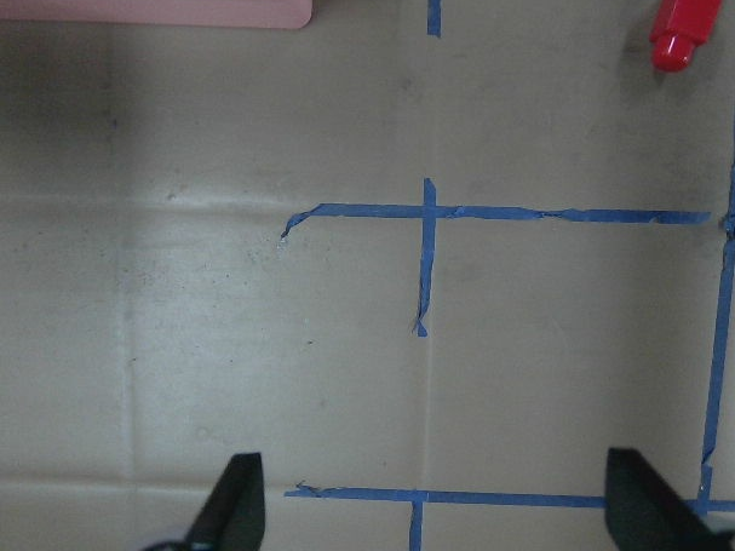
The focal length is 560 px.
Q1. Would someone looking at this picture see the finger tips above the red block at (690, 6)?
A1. No.

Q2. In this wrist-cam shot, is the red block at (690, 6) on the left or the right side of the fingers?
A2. Right.

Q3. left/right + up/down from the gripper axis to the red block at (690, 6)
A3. 0.199 m right, then 0.209 m up.

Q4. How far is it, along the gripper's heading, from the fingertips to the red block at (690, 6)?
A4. 0.259 m.

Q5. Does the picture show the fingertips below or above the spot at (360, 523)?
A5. Above.

